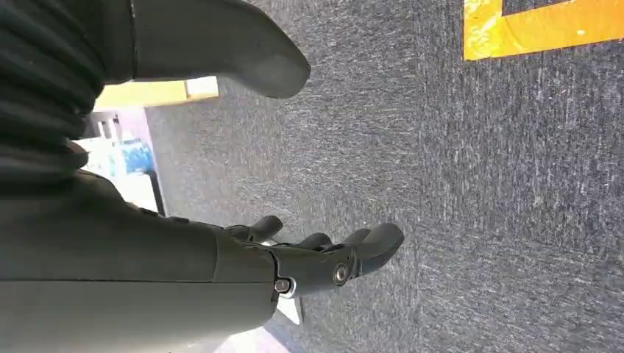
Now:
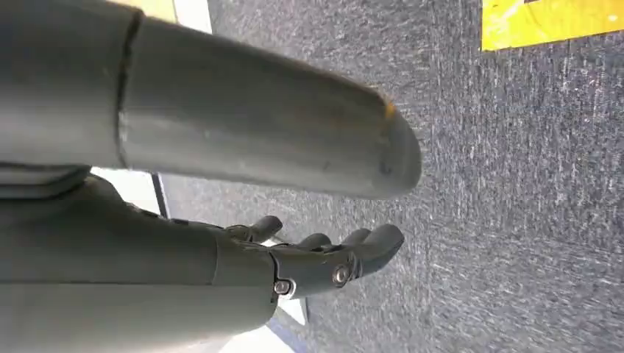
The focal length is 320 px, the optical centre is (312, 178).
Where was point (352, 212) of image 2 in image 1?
[344, 213]
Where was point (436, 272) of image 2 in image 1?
[424, 272]
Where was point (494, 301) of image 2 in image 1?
[479, 300]
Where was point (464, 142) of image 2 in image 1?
[449, 146]
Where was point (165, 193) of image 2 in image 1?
[164, 194]
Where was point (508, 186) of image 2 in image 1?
[490, 189]
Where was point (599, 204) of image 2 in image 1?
[572, 207]
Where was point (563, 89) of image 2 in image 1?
[538, 97]
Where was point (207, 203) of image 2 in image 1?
[204, 204]
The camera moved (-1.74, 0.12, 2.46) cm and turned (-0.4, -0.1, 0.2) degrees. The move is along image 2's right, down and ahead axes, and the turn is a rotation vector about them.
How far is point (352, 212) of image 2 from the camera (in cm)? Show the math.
Same point in image 1: (344, 213)
Lens distortion: small
With the camera's turn undone = (344, 213) rotated by (0.4, 0.1, -0.2) degrees = (345, 211)
Shift in x = 345 - 352 = -7 px, too small to triangulate
Depth by eye: about 87.6 cm
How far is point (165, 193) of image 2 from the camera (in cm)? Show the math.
Same point in image 1: (164, 194)
Lens distortion: small
With the camera's turn undone = (164, 194) rotated by (0.4, 0.1, -0.2) degrees = (165, 192)
Shift in y = 192 - 193 = -1 px, too small to triangulate
Depth by eye: about 236.6 cm
